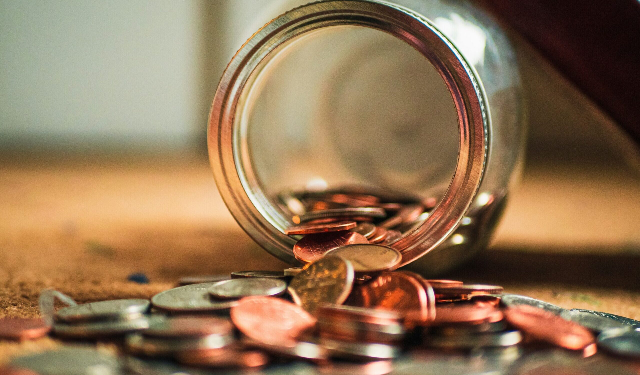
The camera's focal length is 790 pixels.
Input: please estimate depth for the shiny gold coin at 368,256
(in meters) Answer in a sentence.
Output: The depth of the shiny gold coin at 368,256 is 0.193 meters.
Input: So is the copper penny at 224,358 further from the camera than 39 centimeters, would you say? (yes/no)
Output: no
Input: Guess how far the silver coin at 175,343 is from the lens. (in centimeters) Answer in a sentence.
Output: The silver coin at 175,343 is at a depth of 16.3 centimeters.
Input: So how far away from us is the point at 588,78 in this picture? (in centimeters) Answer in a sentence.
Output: The z-distance from the camera to the point at 588,78 is 23.5 centimeters.
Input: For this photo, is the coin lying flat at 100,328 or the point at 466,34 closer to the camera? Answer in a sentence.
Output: Looking at the coin lying flat at 100,328 and the point at 466,34, what sits nearer the lens is the coin lying flat at 100,328.
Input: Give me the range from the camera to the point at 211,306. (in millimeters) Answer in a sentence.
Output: From the viewpoint of this photo, the point at 211,306 is 182 millimeters away.
